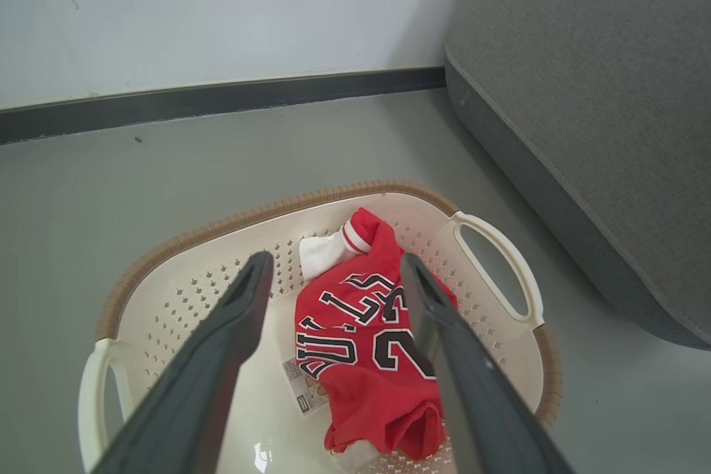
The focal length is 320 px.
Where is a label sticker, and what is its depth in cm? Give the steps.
Location: (307, 390)
Opposite edges: (291, 358), (317, 410)
Span in pixels = sqrt((317 - 291)**2 + (410 - 358)**2) = 58 px
Actual span ~ 6.1 cm
Depth = focal length * actual span / span in pixels = 320 * 6.1 / 58 = 33.7 cm
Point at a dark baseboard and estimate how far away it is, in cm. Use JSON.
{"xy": [20, 120], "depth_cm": 41.7}
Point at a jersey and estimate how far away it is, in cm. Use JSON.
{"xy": [360, 356], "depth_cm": 29.5}
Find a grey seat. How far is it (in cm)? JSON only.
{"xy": [600, 87], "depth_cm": 33.7}
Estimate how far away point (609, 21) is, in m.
0.314
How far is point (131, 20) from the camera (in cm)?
37.5
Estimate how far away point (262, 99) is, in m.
0.527
